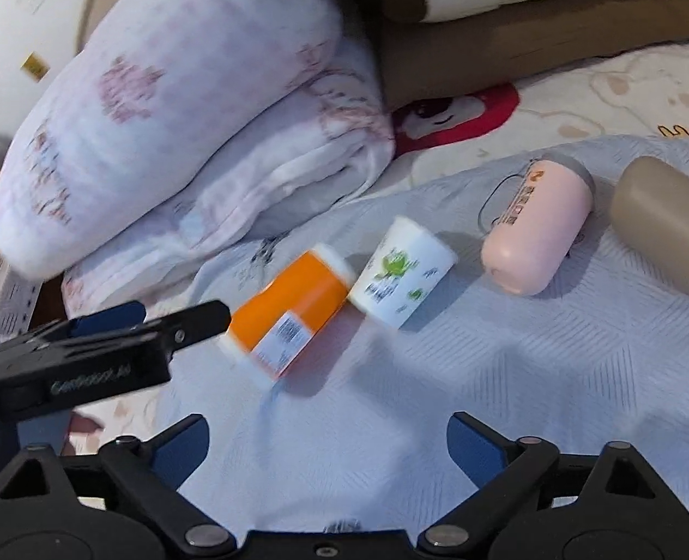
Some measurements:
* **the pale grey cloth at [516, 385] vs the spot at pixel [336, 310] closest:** The pale grey cloth at [516, 385].
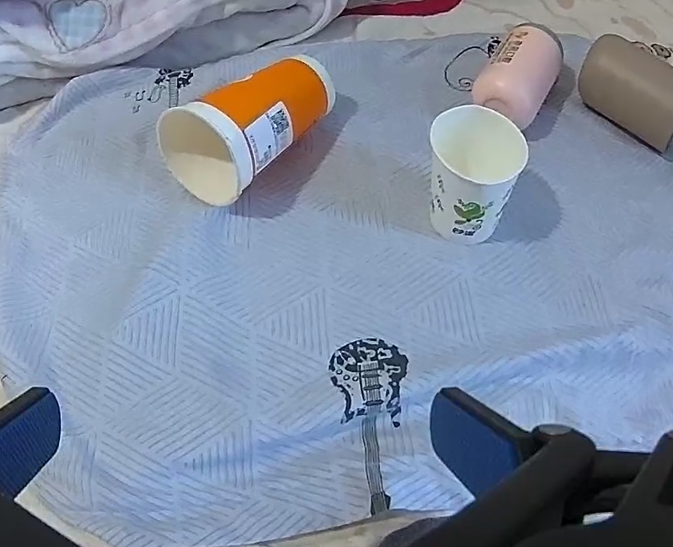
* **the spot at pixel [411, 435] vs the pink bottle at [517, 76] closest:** The spot at pixel [411, 435].
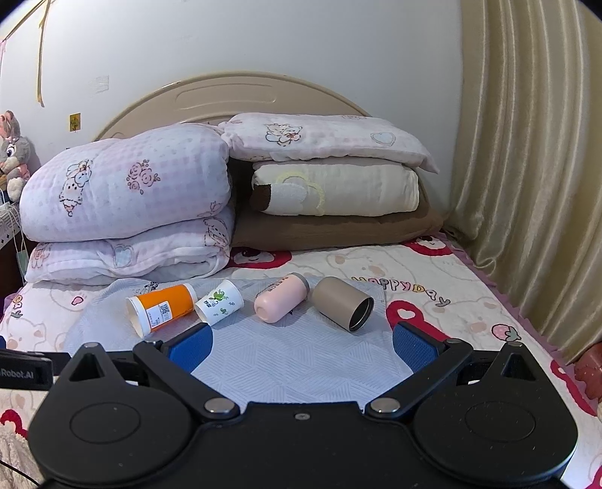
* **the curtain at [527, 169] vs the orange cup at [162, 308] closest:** The orange cup.
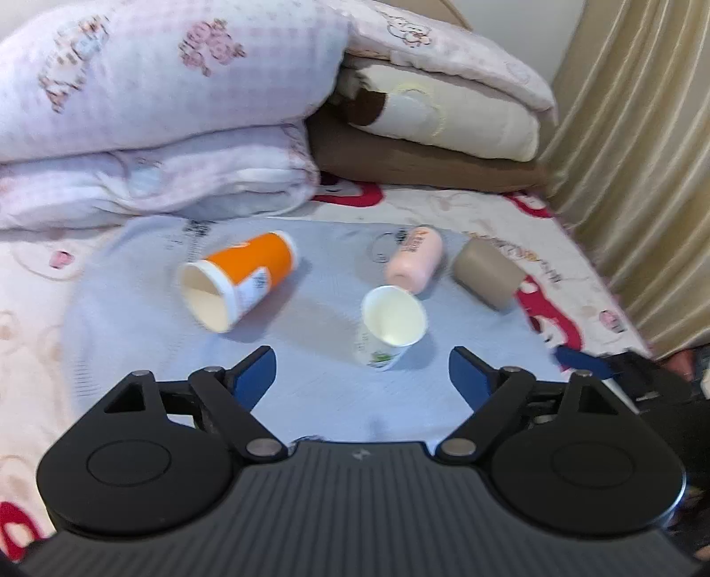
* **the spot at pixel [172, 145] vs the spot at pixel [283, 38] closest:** The spot at pixel [283, 38].
